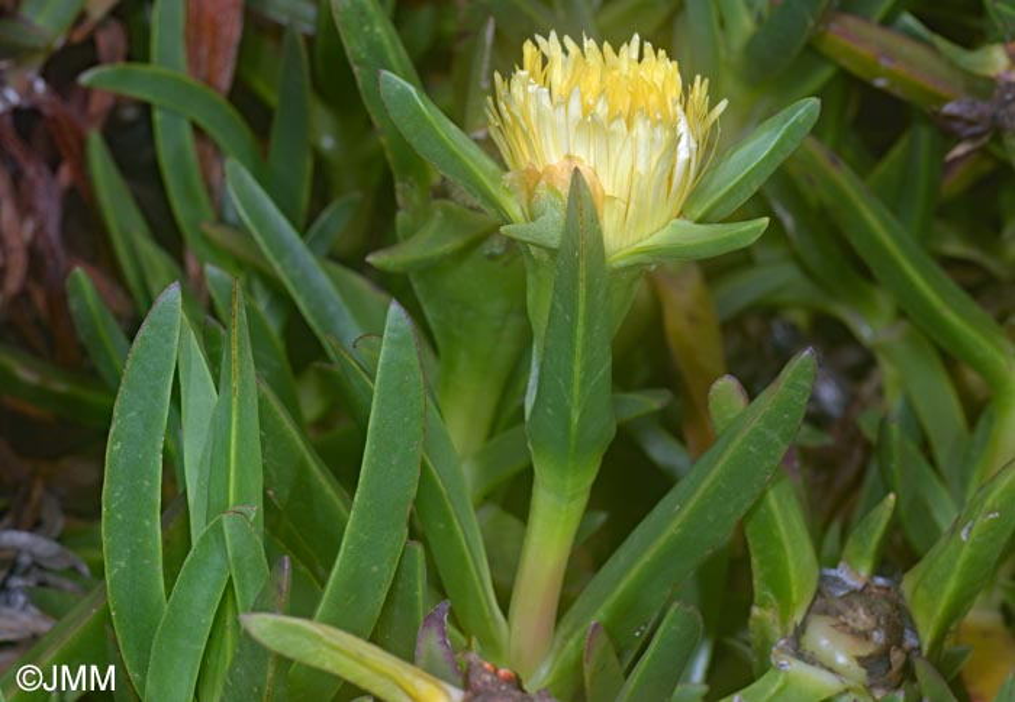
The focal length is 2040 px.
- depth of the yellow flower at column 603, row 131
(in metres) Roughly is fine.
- 0.38 metres
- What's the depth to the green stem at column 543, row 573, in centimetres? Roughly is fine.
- 42 centimetres
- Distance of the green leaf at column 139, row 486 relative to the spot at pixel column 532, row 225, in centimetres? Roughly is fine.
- 9 centimetres
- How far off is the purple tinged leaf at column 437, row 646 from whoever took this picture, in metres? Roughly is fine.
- 0.38 metres
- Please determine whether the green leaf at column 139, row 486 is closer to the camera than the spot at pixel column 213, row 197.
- Yes
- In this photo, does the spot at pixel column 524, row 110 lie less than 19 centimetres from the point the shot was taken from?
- No
